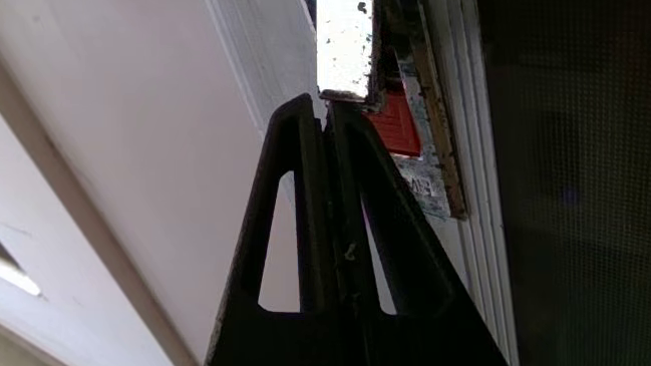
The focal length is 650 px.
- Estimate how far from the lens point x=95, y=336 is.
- I'd say 1.422 metres.
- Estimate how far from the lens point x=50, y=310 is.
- I'd say 1.519 metres.
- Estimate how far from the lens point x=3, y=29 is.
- I'd say 0.735 metres.
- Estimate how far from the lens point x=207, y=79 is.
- I'd say 0.572 metres.
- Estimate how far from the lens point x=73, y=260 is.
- I'd say 1.118 metres.
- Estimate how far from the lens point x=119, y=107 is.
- I'd say 0.705 metres.
